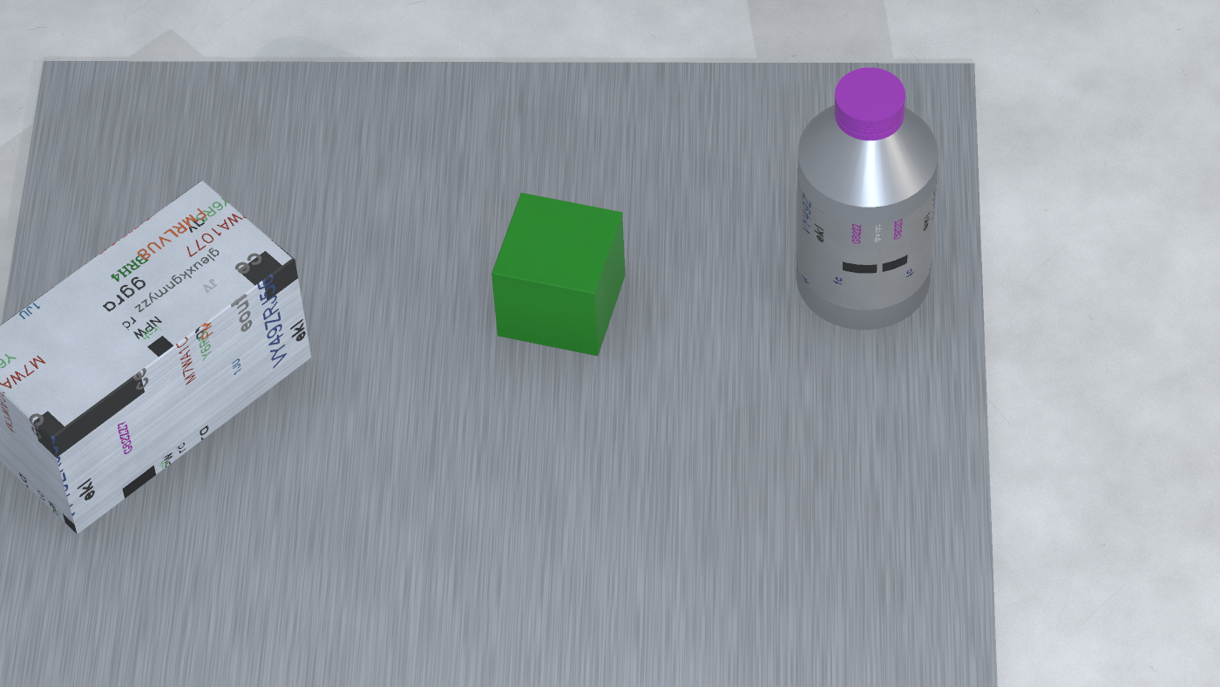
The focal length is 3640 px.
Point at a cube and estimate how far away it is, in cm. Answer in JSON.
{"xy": [559, 274], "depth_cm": 159.8}
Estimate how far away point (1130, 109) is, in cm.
170.8
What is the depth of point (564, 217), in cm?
161.7
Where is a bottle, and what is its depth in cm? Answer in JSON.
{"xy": [865, 205], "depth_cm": 156.2}
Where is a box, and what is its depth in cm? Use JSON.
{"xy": [145, 354], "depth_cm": 154.7}
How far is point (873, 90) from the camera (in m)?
1.550
